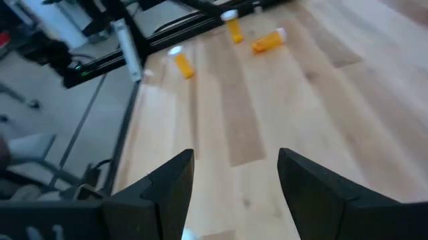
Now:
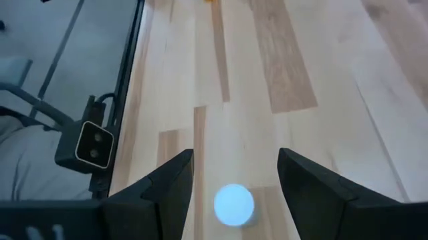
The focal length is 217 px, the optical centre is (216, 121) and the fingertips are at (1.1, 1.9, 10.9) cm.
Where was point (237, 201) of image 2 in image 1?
out of view
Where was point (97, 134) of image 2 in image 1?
[91, 195]
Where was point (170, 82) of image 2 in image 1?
[154, 145]
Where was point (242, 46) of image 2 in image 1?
[210, 113]
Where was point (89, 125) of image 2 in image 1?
[84, 188]
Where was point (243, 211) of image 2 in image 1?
out of view
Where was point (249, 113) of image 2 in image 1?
[213, 167]
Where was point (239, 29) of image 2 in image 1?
[209, 99]
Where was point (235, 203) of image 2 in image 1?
out of view
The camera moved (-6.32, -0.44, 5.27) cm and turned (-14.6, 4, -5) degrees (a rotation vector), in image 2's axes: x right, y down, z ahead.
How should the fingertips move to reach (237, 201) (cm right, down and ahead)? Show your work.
Same point in image 1: out of view, so can't triangulate
Depth ≈ 14.1 cm
Right of the camera = (x − centre x) × depth ÷ focal length = (237 − 216) × 14.1 ÷ 217 = 1.4 cm
Down from the camera = (y − centre y) × depth ÷ focal length = (201 − 121) × 14.1 ÷ 217 = 5.2 cm
Offset = (right, down, depth) − fingertips = (1.4, 5.2, 14.1) − (1.1, 1.9, 10.9) = (0.3, 3.3, 3.2) cm
Would the fingertips close on that exact spot? no
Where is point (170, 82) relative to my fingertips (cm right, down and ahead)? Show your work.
Same point in image 1: (154, 145)
Lens distortion: small
Corrected for the turn = (154, 145) rotated by (14.6, -4, 5) degrees = (137, 83)
Shift in x = 137 − 170 = -33 px
Pixels from centre = 137 − 216 = -79 px
Depth = (focal length × move right − pixels from centre × move ahead) ÷ shift = (217 × (-6.32) − (-79) × 5.27) ÷ (-33) = (-1371.44 − (-416.33)) ÷ (-33) = -955.11 ÷ (-33) = 28.9 cm
Right of the camera = (x − centre x) × depth ÷ focal length = (170 − 216) × 28.9 ÷ 217 = -6.1 cm
Down from the camera = (y − centre y) × depth ÷ focal length = (82 − 121) × 28.9 ÷ 217 = -5.2 cm
Offset = (right, down, depth) − fingertips = (-6.1, -5.2, 28.9) − (1.1, 1.9, 10.9) = (-7.2, -7.1, 18.0) cm
Would the fingertips close on that exact spot? no
